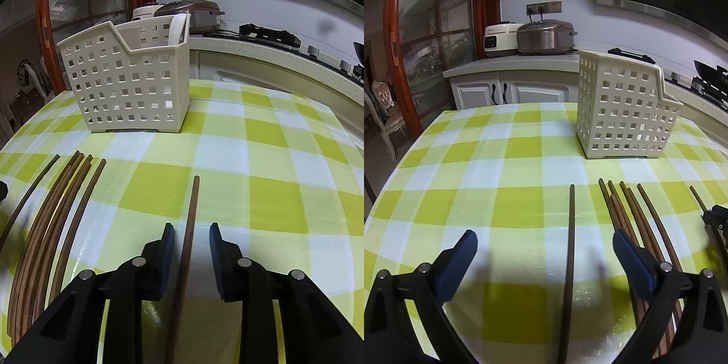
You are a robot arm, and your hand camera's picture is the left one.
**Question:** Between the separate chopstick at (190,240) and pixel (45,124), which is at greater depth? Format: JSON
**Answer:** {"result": "pixel (45,124)"}

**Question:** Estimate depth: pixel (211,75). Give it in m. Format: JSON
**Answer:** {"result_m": 0.48}

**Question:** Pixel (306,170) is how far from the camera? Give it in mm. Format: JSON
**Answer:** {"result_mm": 167}

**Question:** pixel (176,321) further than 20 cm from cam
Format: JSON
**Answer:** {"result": false}

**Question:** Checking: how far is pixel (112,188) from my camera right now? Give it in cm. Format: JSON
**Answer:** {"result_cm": 17}

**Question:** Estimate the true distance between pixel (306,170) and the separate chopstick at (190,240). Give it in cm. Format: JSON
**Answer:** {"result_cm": 15}

